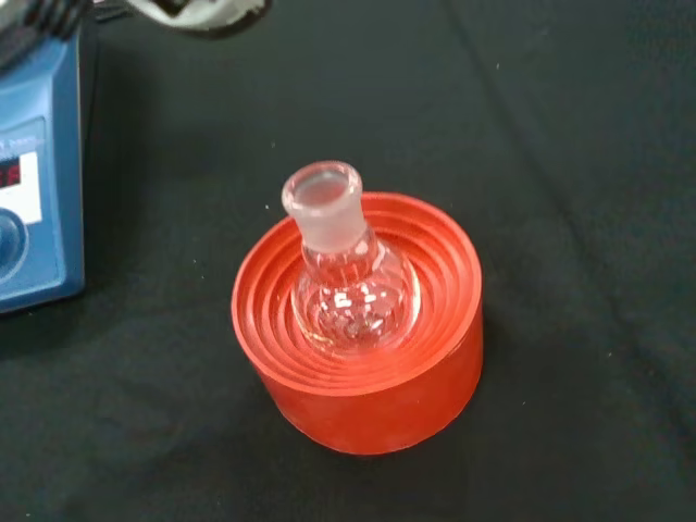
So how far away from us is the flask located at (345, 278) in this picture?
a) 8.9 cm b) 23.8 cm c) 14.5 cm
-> b)
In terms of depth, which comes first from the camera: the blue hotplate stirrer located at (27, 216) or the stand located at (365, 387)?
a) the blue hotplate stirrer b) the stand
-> b)
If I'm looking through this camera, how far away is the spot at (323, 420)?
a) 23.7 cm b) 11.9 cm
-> a)
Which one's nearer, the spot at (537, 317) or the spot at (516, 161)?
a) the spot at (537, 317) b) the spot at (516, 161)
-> a)
